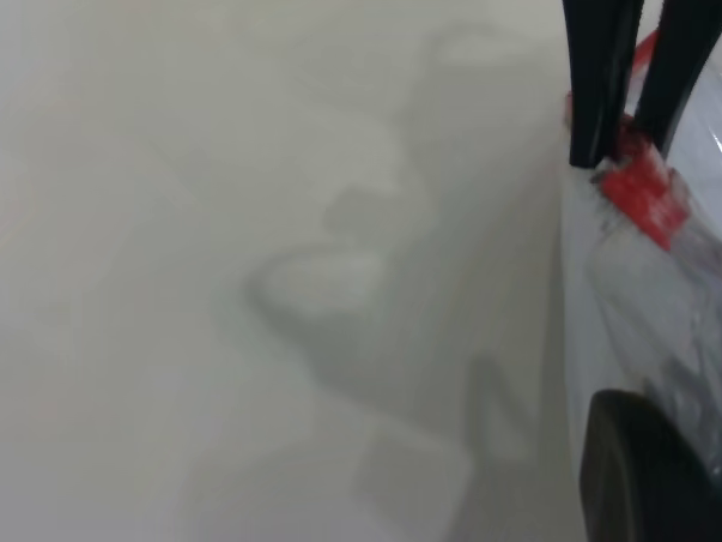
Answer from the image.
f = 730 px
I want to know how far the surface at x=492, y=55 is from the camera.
34.2 centimetres.
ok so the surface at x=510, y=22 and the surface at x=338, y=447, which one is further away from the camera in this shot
The surface at x=510, y=22.
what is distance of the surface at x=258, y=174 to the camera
31.3 centimetres.
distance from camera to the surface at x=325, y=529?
23.7 centimetres.
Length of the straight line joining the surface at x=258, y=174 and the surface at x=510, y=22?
14.5 centimetres.
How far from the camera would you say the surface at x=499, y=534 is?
23.0 centimetres.
